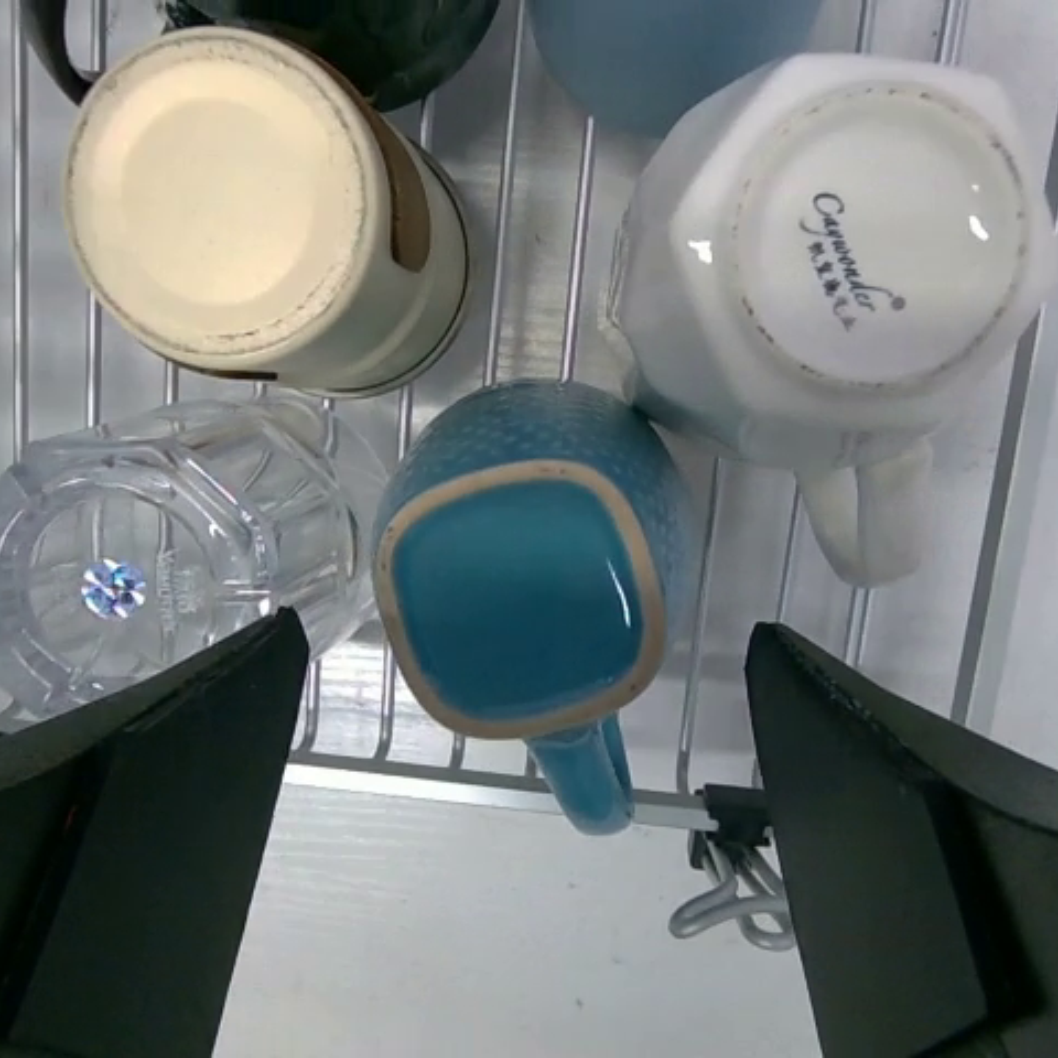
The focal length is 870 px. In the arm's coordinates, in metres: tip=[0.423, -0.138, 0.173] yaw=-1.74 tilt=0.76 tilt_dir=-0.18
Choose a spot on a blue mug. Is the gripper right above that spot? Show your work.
Blue mug: pixel (534, 523)
Where the gripper would land: (525, 633)
Offset right in the image ≈ 0.002 m
Offset up in the image ≈ 0.020 m
Image right, in the arm's axes = (cos(yaw), sin(yaw)) = (cos(-1.74), sin(-1.74)) = (-0.168, -0.986)
Image up, in the arm's axes = (-sin(yaw), cos(yaw)) = (0.986, -0.168)
Move = offset right × image right + offset up × image up = 0.002 × (-0.168, -0.986) + 0.020 × (0.986, -0.168) = (0.019, -0.005) m
New position = tip + move = (0.423, -0.138) + (0.019, -0.005) = (0.442, -0.143) m
Length of the move = √(0.019² + (-0.005)²) = 0.01965 m
Lined up (within 0.02 m)? 0.01965 < 0.02, so yes
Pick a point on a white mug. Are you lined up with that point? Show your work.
White mug: pixel (838, 243)
Where the gripper would land: (525, 633)
Offset right in the image ≈ 0.049 m
Offset up in the image ≈ 0.065 m
Image right, in the arm's axes = (cos(yaw), sin(yaw)) = (cos(-1.74), sin(-1.74)) = (-0.168, -0.986)
Image up, in the arm's axes = (-sin(yaw), cos(yaw)) = (0.986, -0.168)
Move = offset right × image right + offset up × image up = 0.049 × (-0.168, -0.986) + 0.065 × (0.986, -0.168) = (0.056, -0.059) m
New position = tip + move = (0.423, -0.138) + (0.056, -0.059) = (0.479, -0.197) m
Length of the move = √(0.056² + (-0.059)²) = 0.081 m
Lined up (within 0.02 m)? 0.081 ≥ 0.02, so no
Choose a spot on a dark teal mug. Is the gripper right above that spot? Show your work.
Dark teal mug: pixel (397, 49)
Where the gripper would land: (525, 633)
Offset right in the image ≈ -0.034 m
Offset up in the image ≈ 0.127 m
Image right, in the arm's axes = (cos(yaw), sin(yaw)) = (cos(-1.74), sin(-1.74)) = (-0.168, -0.986)
Image up, in the arm's axes = (-sin(yaw), cos(yaw)) = (0.986, -0.168)
Move = offset right × image right + offset up × image up = -0.034 × (-0.168, -0.986) + 0.127 × (0.986, -0.168) = (0.131, 0.012) m
New position = tip + move = (0.423, -0.138) + (0.131, 0.012) = (0.554, -0.126) m
Length of the move = √(0.131² + 0.012²) = 0.132 m
Lined up (within 0.02 m)? 0.132 ≥ 0.02, so no
